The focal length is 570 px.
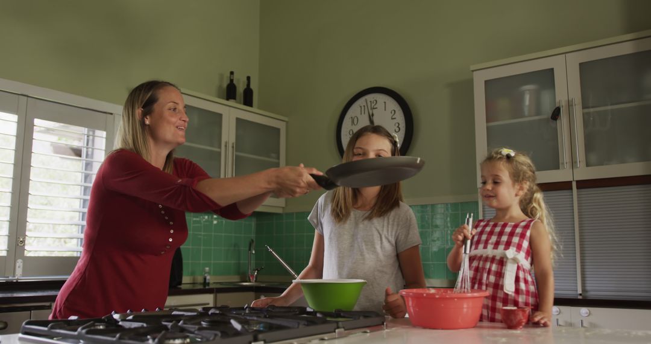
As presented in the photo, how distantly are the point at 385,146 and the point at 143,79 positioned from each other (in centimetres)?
235

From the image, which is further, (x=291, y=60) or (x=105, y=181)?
(x=291, y=60)

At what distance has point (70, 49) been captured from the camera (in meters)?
3.23

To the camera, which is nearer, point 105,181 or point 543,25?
point 105,181

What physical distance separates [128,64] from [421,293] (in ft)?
9.36

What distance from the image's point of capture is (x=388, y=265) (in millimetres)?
1625

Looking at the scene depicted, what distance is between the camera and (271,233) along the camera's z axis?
168 inches

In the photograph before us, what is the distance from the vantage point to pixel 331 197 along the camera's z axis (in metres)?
1.82

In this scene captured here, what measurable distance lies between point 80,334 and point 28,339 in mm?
163

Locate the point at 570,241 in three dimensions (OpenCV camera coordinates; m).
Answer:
(1.20, 0.34, 2.80)

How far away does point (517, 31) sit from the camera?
3.36 meters

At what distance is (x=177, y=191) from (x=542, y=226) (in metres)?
1.04

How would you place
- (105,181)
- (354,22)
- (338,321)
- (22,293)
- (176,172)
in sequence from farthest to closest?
(354,22) → (22,293) → (176,172) → (105,181) → (338,321)

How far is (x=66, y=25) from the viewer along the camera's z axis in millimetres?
3217

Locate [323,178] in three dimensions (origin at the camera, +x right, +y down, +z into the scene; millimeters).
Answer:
(-3, 14, 1305)

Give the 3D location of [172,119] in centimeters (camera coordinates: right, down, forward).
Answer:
(-43, -15, 159)

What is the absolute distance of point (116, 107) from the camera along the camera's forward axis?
11.1 feet

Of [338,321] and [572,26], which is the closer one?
[338,321]

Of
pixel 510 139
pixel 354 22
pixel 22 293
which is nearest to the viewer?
pixel 22 293

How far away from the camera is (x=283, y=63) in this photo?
4441 mm

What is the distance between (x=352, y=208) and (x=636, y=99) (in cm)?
180

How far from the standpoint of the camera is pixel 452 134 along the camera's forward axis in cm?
352

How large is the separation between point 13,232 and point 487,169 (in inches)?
92.9
